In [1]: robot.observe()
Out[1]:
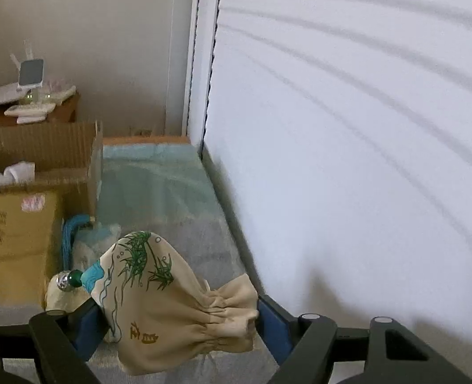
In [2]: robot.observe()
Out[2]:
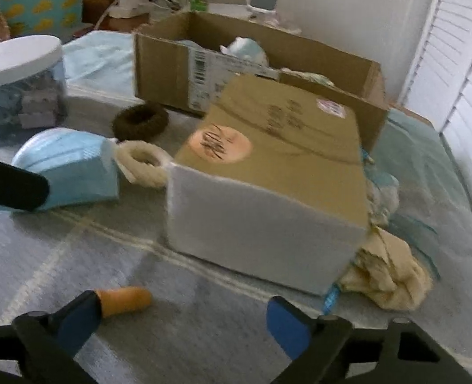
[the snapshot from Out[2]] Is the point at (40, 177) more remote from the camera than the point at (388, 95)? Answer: No
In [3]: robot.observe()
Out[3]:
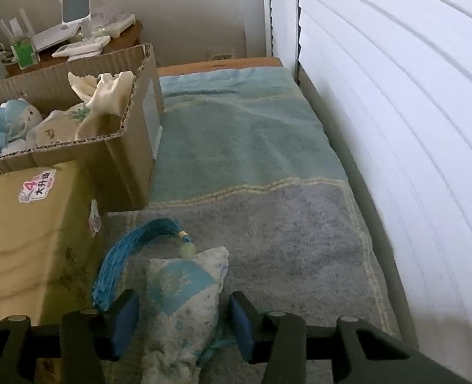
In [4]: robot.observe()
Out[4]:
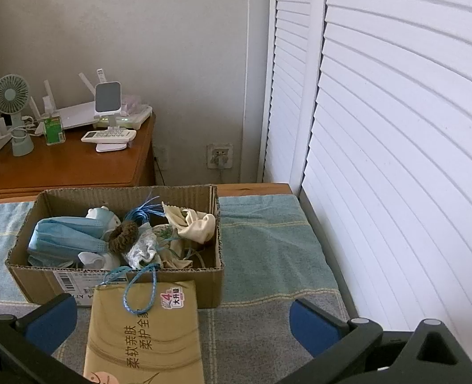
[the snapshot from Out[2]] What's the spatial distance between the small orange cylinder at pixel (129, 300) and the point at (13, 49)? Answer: 24 cm
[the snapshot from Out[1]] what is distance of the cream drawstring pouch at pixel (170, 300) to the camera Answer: 12 cm
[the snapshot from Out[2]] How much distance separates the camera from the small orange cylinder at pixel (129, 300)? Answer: 14 cm
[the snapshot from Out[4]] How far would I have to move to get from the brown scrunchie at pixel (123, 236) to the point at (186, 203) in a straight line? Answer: 11 cm
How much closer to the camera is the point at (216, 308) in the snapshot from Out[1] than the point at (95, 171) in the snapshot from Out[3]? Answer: 6 cm
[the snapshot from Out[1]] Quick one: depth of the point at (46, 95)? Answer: 75 cm
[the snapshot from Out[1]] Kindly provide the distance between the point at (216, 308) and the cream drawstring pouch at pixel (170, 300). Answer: 2 cm
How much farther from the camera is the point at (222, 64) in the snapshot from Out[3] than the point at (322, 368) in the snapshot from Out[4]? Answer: 31 cm
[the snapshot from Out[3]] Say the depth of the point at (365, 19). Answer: 20 cm
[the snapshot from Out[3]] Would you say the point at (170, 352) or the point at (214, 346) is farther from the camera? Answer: The point at (214, 346)
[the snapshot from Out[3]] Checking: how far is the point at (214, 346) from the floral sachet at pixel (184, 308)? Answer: 3 cm
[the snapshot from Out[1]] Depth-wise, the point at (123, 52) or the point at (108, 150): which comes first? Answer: The point at (108, 150)
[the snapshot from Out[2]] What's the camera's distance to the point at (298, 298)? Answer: 17 cm
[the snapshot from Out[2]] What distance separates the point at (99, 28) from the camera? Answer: 69 cm
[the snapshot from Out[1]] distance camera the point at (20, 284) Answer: 18 cm
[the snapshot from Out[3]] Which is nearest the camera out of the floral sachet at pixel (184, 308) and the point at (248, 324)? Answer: The point at (248, 324)
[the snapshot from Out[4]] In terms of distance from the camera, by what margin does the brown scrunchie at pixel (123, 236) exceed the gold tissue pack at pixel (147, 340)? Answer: 9 cm
